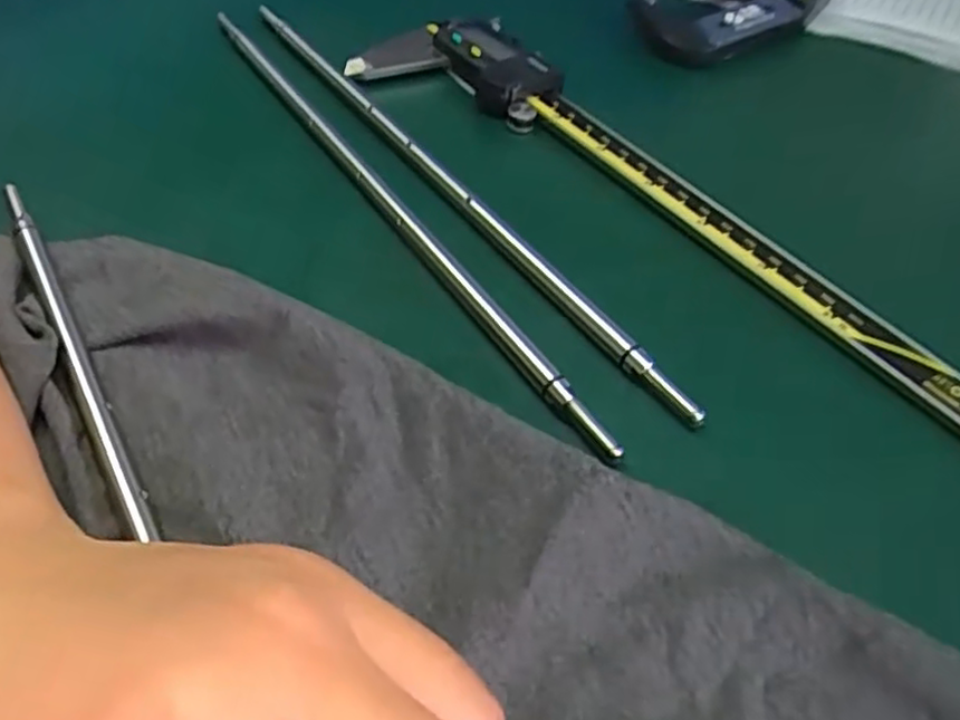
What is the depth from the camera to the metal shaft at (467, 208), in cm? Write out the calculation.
Edge pixels: (262, 17), (704, 423)
Physical span across the view ≈ 21.7 cm
Span in the image = √((704 - 262)² + (423 - 17)²) = 600 px
Focal length ≈ 780 px
Distance = focal length × physical span / span in the image = 780 × 21.7 / 600 = 28.2 cm
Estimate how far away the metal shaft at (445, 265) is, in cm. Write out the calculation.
Edge pixels: (217, 17), (620, 460)
Physical span across the view ≈ 21.2 cm
Span in the image = √((620 - 217)² + (460 - 17)²) = 599 px
Distance = focal length × physical span / span in the image = 780 × 21.2 / 599 = 27.6 cm
